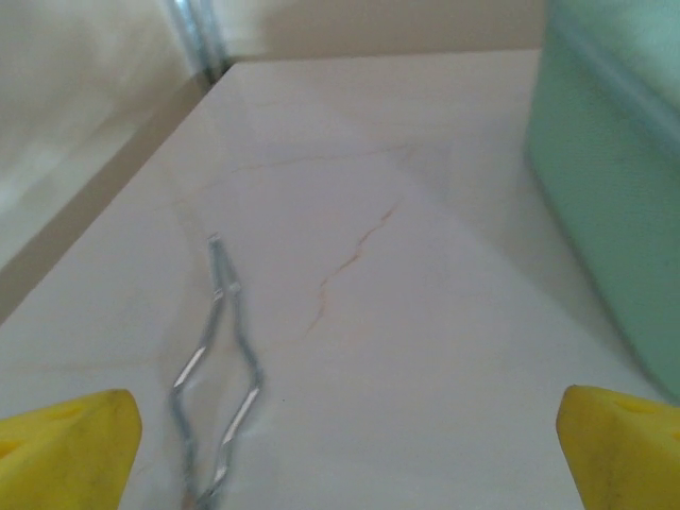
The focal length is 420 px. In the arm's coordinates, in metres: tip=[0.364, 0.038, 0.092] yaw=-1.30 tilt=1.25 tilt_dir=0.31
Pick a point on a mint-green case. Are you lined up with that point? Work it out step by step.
Mint-green case: pixel (611, 202)
Going straight down, the gripper lands at: (376, 503)
Error right in the image ≈ 0.103 m
Error up in the image ≈ 0.091 m
Image right, in the arm's axes = (cos(yaw), sin(yaw)) = (cos(-1.30), sin(-1.30)) = (0.267, -0.964)
Image up, in the arm's axes = (-sin(yaw), cos(yaw)) = (0.964, 0.267)
Move = error right × image right + error up × image up = 0.103 × (0.267, -0.964) + 0.091 × (0.964, 0.267) = (0.115, -0.075) m
New position = tip + move = (0.364, 0.038) + (0.115, -0.075) = (0.479, -0.037) m
Distance to move = √(0.115² + (-0.075)²) = 0.137 m
Lined up (within 0.02 m)? 0.137 ≥ 0.02, so no
